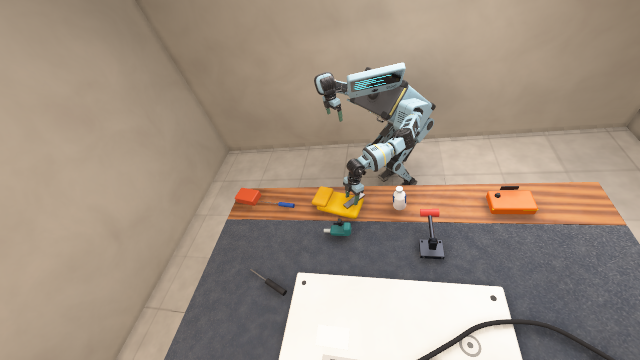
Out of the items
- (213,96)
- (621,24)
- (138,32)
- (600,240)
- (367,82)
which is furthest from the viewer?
(213,96)

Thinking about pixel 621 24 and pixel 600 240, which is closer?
pixel 600 240

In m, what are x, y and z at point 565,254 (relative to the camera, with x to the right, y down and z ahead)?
(0.992, 0.301, 1.091)

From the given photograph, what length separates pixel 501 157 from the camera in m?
2.39

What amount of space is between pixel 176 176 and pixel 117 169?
1.840 feet

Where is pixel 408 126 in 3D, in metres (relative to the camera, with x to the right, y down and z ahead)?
(0.465, -0.281, 1.420)

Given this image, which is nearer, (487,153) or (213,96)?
(487,153)

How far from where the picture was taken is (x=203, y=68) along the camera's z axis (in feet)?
8.35

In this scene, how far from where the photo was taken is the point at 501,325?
96.5cm

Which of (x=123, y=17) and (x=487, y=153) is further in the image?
(x=487, y=153)

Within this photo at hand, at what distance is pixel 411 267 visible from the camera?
3.911 feet

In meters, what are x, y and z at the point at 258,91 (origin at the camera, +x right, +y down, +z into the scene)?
(-0.601, -0.865, 2.639)

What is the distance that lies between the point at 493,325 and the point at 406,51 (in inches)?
76.24

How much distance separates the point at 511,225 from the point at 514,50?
1530 millimetres

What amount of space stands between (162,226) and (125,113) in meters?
0.97

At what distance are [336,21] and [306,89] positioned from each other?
2.134 feet

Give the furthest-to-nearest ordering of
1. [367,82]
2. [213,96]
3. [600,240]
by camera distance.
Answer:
1. [213,96]
2. [367,82]
3. [600,240]

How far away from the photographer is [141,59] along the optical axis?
2.22 meters

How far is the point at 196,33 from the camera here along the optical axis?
90.59 inches

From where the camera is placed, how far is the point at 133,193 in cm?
212.0

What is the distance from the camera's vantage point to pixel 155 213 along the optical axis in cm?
230.9

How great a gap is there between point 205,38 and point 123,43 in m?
0.60

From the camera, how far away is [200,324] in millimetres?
1231
